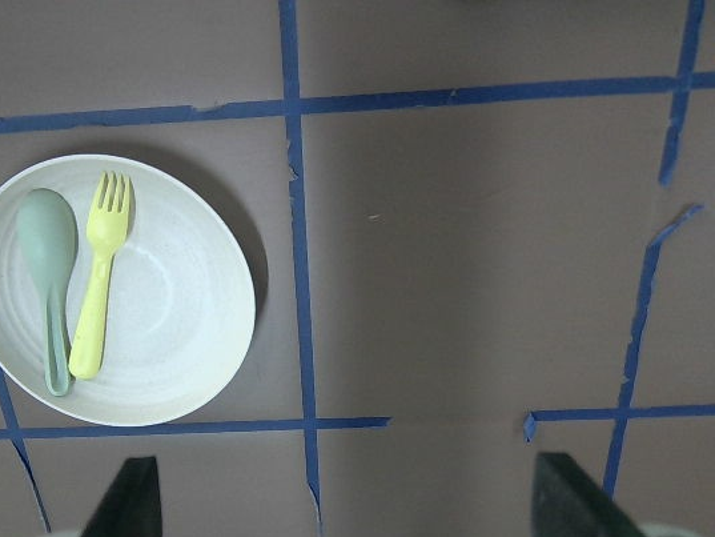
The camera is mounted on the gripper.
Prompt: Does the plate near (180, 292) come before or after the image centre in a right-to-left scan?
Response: after

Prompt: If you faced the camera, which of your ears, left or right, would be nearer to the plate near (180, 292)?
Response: right

